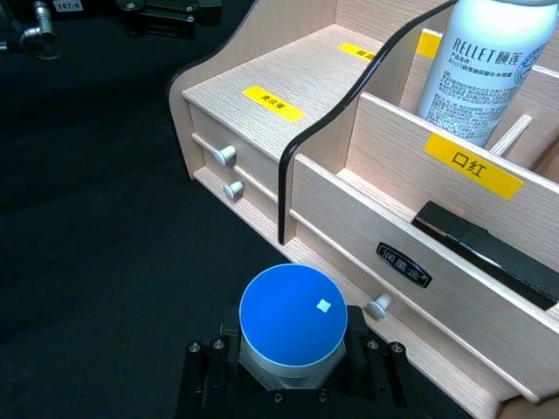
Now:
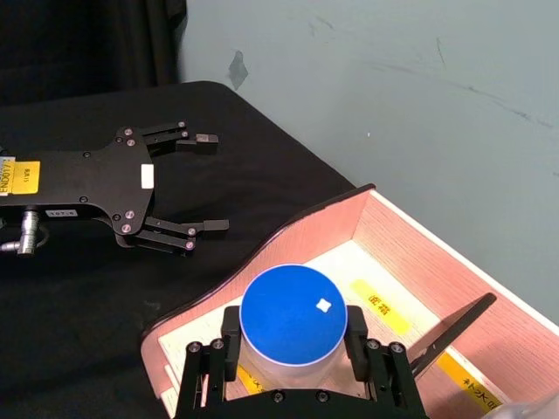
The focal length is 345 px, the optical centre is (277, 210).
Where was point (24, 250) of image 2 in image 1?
[44, 31]
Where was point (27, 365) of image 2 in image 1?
[73, 176]
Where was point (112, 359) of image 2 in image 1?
[143, 162]
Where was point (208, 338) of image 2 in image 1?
[223, 86]
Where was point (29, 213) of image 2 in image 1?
[39, 3]
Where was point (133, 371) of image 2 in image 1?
[164, 167]
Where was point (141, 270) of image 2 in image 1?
[149, 107]
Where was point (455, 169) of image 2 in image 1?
out of view
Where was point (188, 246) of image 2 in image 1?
[189, 19]
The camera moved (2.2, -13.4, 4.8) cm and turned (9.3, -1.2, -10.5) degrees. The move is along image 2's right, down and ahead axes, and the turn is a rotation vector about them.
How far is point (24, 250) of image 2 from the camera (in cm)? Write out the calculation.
Same point in image 1: (44, 31)
Lens distortion: small
Corrected for the turn = (44, 31) rotated by (-9.3, 1.2, 10.5) degrees = (99, 64)
Shift in y = 64 - 250 = -186 px
Pixels from centre = 64 - 210 = -146 px
Depth = (focal length · move down - pixels from centre · move ahead) / shift = (345 · (-13.4) - (-146) · 4.8) / (-186) = (-4623 - (-700.8)) / (-186) = -3922.2 / (-186) = 21.1 cm
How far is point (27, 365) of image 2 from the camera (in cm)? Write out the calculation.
Same point in image 1: (73, 176)
Lens distortion: small
Corrected for the turn = (73, 176) rotated by (-9.3, 1.2, 10.5) degrees = (89, 197)
Shift in y = 197 - 365 = -168 px
Pixels from centre = 197 - 210 = -13 px
Depth = (focal length · move down - pixels from centre · move ahead) / shift = (345 · (-13.4) - (-13) · 4.8) / (-168) = (-4623 - (-62.4)) / (-168) = -4560.6 / (-168) = 27.1 cm
